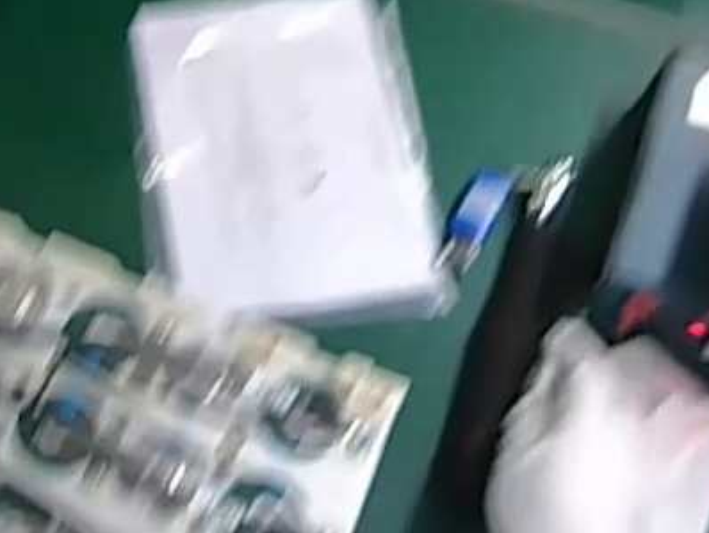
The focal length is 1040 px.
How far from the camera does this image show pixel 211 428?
0.406 metres

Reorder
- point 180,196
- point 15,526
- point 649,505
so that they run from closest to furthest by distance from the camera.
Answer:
point 15,526 < point 649,505 < point 180,196

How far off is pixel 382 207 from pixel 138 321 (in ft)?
0.775

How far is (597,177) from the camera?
618 millimetres

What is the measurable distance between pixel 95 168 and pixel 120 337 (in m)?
0.275

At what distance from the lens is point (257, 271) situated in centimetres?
58.7

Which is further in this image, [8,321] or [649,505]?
[649,505]

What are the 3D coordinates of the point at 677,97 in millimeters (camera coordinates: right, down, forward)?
(179, -95, 610)

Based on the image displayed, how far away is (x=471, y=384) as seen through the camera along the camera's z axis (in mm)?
567

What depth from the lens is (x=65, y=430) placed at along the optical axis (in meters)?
0.392

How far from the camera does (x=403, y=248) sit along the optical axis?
1.997 feet

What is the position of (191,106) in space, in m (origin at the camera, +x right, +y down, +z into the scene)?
(-0.100, -0.098, 0.627)

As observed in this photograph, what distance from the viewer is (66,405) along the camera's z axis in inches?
15.78

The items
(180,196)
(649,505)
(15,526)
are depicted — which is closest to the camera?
(15,526)

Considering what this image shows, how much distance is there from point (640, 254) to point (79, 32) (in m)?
0.362

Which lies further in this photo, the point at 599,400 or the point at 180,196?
the point at 180,196

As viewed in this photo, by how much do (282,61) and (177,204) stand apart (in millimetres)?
120

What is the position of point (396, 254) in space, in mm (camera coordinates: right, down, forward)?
(23, -7, 606)

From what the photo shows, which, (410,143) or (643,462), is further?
(410,143)

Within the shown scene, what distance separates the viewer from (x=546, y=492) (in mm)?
474

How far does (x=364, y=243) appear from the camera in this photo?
1.993ft

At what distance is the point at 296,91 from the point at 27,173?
0.177 metres

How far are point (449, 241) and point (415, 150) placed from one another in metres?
0.070
